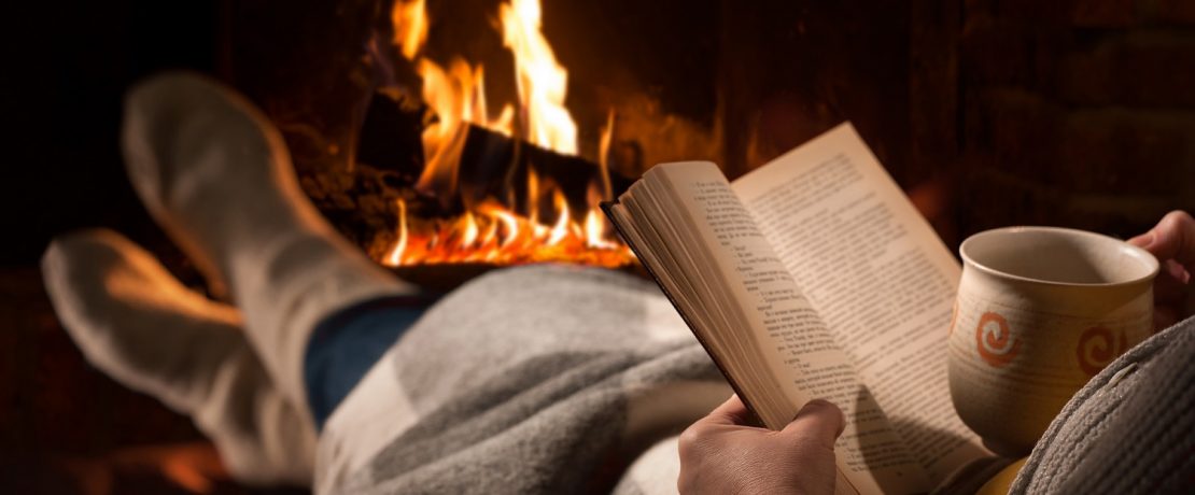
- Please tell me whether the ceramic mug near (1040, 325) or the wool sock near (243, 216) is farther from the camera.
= wool sock
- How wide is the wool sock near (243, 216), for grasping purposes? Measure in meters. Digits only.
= 0.103
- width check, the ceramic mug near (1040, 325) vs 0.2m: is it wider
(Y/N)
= N
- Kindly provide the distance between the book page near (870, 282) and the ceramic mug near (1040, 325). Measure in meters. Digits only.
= 0.100
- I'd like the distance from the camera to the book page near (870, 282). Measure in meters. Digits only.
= 0.832
